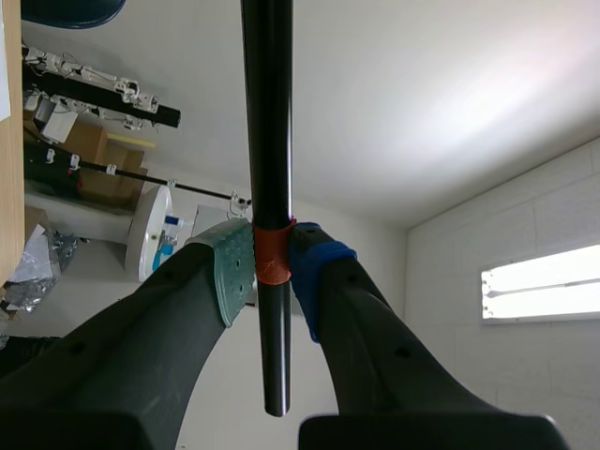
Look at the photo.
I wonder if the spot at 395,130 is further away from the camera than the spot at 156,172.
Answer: no
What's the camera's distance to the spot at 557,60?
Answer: roughly 1.24 m
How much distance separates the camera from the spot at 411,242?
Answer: roughly 2.76 m
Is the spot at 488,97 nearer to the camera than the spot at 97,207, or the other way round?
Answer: the spot at 488,97
